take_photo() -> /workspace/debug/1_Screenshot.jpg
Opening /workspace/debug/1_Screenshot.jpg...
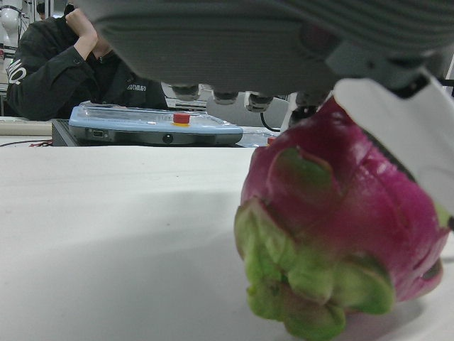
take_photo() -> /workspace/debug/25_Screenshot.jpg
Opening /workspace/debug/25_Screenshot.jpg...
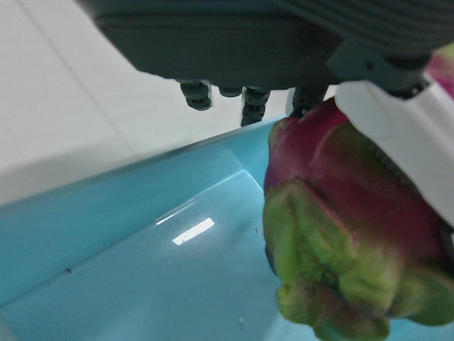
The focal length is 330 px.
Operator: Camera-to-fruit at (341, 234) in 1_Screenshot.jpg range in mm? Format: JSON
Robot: {"answer_mm": 124}
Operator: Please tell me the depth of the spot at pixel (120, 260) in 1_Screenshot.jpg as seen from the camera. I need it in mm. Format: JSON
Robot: {"answer_mm": 192}
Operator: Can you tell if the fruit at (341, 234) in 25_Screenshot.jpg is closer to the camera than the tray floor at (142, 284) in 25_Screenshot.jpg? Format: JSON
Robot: {"answer": true}
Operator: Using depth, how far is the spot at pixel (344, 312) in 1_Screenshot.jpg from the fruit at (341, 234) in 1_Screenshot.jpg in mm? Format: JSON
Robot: {"answer_mm": 37}
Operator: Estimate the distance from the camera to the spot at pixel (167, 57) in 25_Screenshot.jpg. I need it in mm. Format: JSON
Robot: {"answer_mm": 92}
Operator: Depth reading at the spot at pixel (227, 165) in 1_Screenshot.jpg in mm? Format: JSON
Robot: {"answer_mm": 422}
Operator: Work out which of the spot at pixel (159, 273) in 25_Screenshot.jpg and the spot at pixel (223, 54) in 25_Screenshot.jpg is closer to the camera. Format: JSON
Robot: {"answer": "spot at pixel (223, 54) in 25_Screenshot.jpg"}
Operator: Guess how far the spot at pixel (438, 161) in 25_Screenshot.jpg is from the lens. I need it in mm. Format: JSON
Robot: {"answer_mm": 73}
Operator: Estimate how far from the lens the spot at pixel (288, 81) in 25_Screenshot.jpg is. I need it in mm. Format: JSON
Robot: {"answer_mm": 100}
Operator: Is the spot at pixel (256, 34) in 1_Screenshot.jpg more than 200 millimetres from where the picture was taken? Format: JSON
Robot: {"answer": false}
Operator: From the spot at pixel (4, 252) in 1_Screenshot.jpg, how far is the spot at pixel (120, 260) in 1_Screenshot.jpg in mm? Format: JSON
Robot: {"answer_mm": 64}
